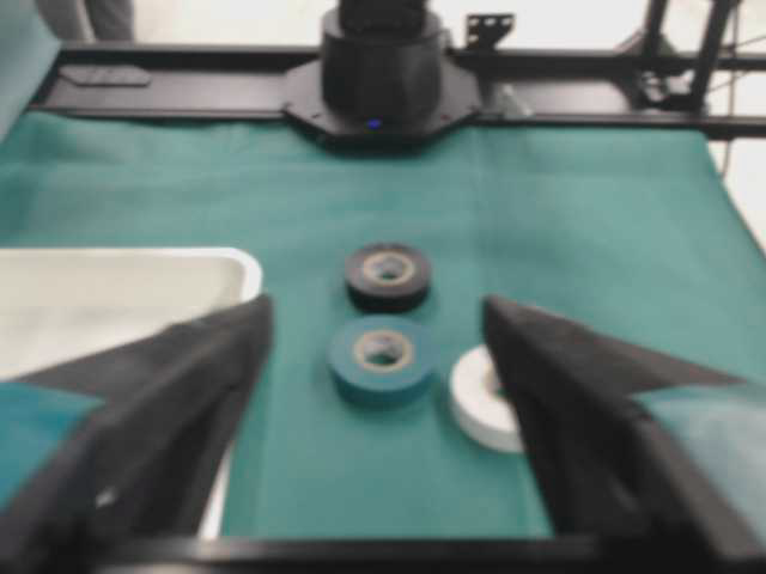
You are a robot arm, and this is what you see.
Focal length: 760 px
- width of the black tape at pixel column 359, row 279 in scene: 64 mm
